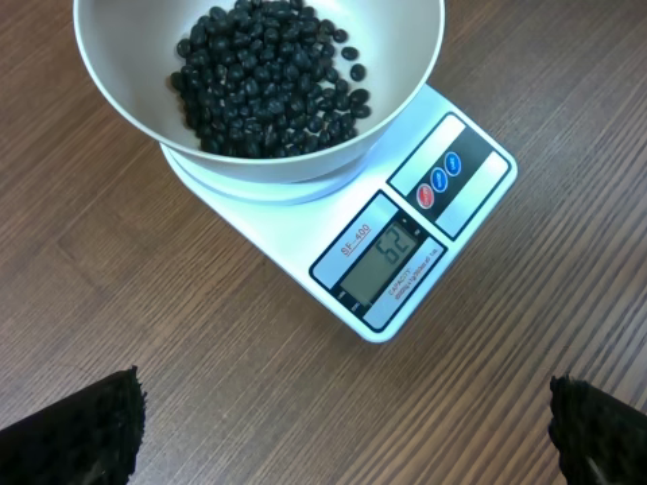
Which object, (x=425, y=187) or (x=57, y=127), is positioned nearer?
(x=425, y=187)

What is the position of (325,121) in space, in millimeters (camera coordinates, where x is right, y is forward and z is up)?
(2, 254, 70)

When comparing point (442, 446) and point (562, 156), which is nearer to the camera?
point (442, 446)

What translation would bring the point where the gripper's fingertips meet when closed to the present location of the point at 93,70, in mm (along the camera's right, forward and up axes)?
(-102, 94, 106)

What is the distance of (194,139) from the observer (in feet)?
0.818

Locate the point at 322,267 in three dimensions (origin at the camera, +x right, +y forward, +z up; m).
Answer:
(0.000, 0.254, -0.014)

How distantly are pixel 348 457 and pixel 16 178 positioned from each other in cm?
26.9

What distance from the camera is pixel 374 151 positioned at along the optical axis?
0.886ft

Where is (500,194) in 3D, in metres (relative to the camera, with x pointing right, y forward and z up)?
(0.113, 0.272, 0.031)

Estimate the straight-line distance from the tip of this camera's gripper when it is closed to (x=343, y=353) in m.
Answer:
0.172

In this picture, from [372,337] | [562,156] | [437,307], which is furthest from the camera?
[562,156]

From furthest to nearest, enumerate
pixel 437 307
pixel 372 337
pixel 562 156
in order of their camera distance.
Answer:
pixel 562 156, pixel 437 307, pixel 372 337

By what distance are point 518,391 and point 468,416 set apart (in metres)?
0.035

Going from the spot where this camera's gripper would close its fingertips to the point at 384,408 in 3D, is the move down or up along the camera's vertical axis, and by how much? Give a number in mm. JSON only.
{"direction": "down", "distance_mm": 64}

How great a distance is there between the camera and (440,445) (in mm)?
250

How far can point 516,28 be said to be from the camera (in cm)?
32.2

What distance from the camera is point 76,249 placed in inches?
11.02

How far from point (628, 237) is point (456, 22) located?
0.657 feet

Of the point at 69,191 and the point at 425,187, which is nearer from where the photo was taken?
the point at 425,187

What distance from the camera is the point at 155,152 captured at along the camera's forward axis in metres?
0.296

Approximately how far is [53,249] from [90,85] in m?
0.116

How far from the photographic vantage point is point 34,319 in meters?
0.269

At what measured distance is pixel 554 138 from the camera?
300mm

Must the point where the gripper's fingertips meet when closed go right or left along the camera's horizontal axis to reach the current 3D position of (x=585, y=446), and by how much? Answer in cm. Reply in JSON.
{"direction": "right", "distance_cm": 4.5}

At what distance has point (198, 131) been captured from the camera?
0.251m

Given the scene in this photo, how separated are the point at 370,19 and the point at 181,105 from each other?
12.2cm

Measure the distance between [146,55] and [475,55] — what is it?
22.4 cm
